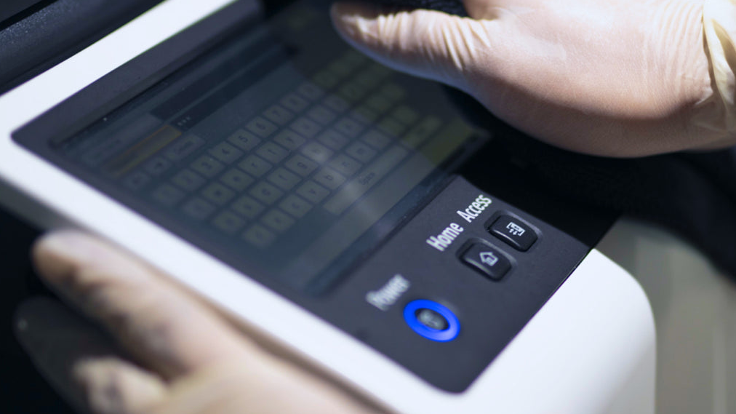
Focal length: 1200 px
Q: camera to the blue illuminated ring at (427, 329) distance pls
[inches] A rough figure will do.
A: 15 inches
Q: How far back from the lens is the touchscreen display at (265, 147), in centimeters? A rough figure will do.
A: 43 centimeters
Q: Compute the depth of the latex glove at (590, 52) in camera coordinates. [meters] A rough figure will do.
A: 0.45 meters
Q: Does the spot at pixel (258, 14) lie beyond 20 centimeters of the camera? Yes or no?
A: yes
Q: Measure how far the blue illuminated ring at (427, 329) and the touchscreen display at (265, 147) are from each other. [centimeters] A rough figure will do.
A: 9 centimeters
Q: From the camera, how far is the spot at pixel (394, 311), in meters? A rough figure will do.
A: 0.39 meters
